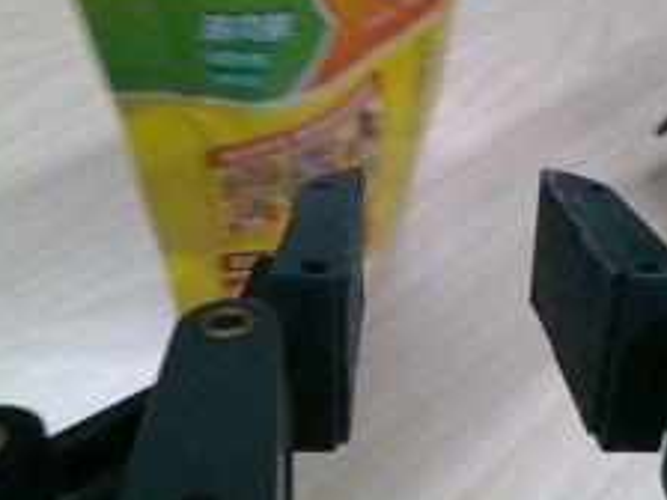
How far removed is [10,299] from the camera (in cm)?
22.7

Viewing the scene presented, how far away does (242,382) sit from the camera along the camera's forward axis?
66 mm

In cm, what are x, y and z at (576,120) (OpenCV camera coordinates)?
(11.6, -6.2, 29.6)

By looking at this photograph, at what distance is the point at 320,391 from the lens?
82 millimetres

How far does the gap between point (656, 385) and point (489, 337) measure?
5.95 inches

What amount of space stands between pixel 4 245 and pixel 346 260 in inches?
7.69

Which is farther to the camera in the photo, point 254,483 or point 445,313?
point 445,313

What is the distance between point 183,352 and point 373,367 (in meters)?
0.154

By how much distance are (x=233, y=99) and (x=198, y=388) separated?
0.270ft

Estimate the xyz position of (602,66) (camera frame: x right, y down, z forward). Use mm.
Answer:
(141, -96, 321)

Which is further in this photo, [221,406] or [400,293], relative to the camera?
[400,293]

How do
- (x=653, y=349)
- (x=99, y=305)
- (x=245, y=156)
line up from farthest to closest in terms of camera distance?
(x=99, y=305) > (x=245, y=156) > (x=653, y=349)

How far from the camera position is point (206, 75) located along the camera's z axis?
0.129 metres

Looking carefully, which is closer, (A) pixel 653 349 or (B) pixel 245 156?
(A) pixel 653 349

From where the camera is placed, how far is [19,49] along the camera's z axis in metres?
0.298

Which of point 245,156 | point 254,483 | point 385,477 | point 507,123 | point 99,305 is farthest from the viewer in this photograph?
point 507,123

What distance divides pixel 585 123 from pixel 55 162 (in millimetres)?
230

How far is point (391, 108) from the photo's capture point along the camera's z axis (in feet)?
0.572

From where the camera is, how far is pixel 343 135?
6.36 inches

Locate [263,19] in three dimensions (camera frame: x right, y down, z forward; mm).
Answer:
(-13, -45, 126)

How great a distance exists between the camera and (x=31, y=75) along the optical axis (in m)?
0.289

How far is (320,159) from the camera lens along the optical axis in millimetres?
163

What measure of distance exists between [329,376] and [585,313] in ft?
0.114
